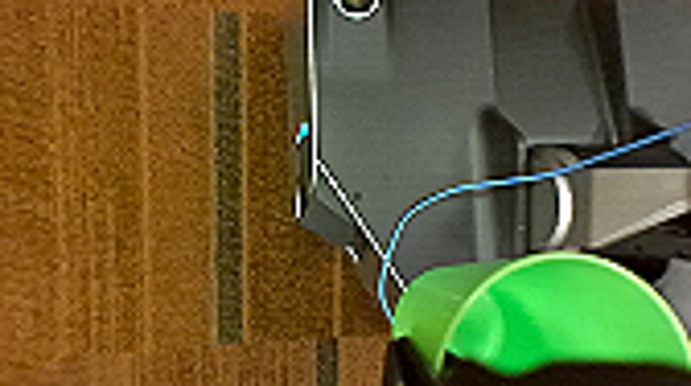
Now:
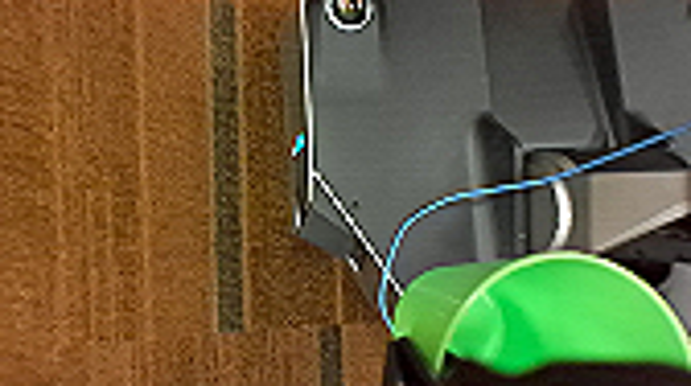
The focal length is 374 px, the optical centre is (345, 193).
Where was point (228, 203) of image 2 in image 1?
[228, 216]
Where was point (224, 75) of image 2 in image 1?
[227, 88]
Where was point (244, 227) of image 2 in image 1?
[245, 240]
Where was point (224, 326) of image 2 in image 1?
[223, 338]
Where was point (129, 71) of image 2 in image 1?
[132, 84]
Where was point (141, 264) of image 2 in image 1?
[142, 277]
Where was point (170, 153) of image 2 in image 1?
[172, 166]
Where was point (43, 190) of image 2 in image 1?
[44, 203]
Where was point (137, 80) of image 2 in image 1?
[141, 92]
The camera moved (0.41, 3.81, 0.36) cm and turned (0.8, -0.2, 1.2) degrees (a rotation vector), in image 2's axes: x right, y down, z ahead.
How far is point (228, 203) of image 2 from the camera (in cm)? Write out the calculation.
Match in image 1: (228, 216)
Lens distortion: small
Without the rotation = (228, 216) rotated by (-0.8, 0.2, -1.2) degrees = (230, 224)
Parallax in y = 224 − 203 = 21 px
Pixels from centre = 224 − 193 = 31 px
Depth = (focal length × move down − pixels from centre × move ahead) / parallax = (374 × 3.81 − 31 × 0.36) / 21 = (1424.94 − 11.16) / 21 = 1413.78 / 21 = 67.3 cm
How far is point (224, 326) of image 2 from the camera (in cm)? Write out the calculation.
Match in image 1: (223, 338)
Lens distortion: small
Without the rotation = (223, 338) rotated by (-0.8, 0.2, -1.2) degrees = (227, 346)
Parallax in y = 346 − 326 = 20 px
Pixels from centre = 346 − 193 = 153 px
Depth = (focal length × move down − pixels from centre × move ahead) / parallax = (374 × 3.81 − 153 × 0.36) / 20 = (1424.94 − 55.08) / 20 = 1369.86 / 20 = 68.5 cm
